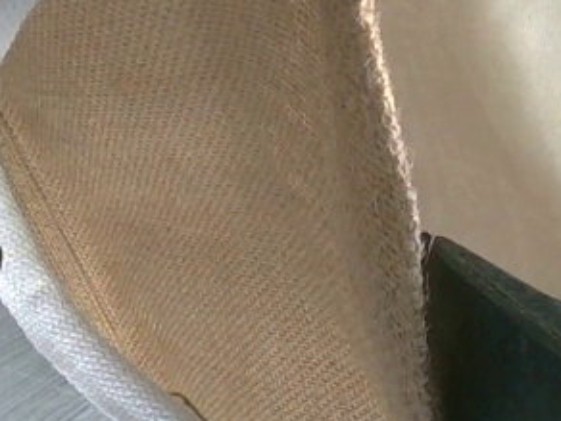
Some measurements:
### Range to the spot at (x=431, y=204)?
About 34.0 cm.

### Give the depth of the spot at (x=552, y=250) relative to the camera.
About 30.2 cm.

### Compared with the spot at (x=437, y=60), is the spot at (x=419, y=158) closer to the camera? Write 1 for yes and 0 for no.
0

